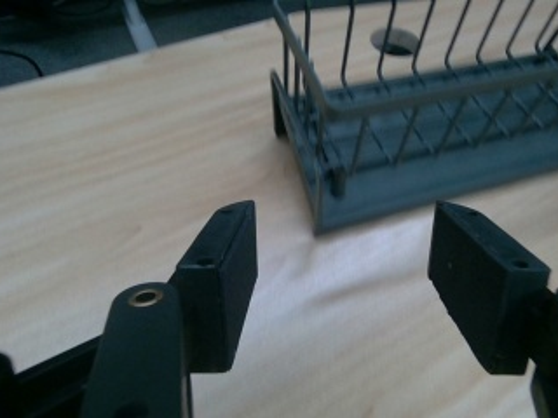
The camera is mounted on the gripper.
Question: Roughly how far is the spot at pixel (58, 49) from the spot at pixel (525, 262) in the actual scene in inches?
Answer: 65.3 inches

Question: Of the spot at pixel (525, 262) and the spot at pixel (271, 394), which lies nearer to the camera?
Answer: The spot at pixel (525, 262)

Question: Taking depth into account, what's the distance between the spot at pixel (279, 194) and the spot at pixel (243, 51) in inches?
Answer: 6.5 inches

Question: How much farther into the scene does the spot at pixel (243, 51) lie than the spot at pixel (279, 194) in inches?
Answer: 3.5 inches

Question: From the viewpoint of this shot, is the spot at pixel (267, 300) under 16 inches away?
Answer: Yes

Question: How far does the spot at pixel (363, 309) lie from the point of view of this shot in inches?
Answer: 8.3 inches

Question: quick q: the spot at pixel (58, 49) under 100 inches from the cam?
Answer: Yes

